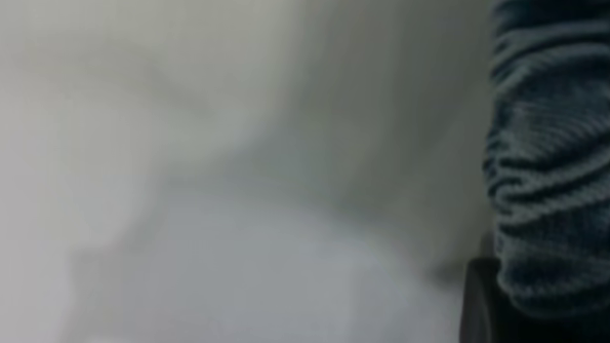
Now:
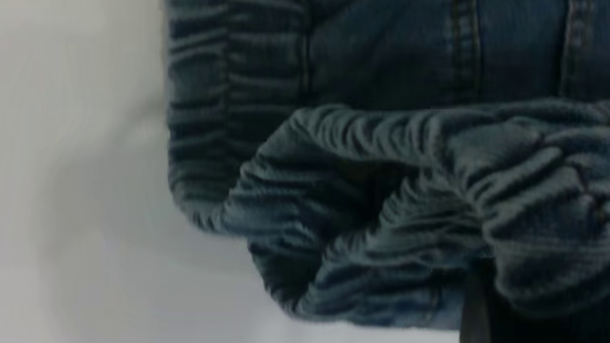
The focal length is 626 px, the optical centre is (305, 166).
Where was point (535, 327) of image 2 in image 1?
on the gripper
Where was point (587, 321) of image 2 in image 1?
on the gripper
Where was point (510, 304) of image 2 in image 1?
on the gripper
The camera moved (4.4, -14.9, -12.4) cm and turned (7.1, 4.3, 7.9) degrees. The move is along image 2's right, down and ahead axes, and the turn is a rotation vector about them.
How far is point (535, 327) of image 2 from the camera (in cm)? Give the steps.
Same point in image 1: it moves with the camera, so can't triangulate
Depth ≈ 10.0 cm
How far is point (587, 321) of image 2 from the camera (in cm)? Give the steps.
Same point in image 1: it moves with the camera, so can't triangulate
Depth ≈ 10.3 cm
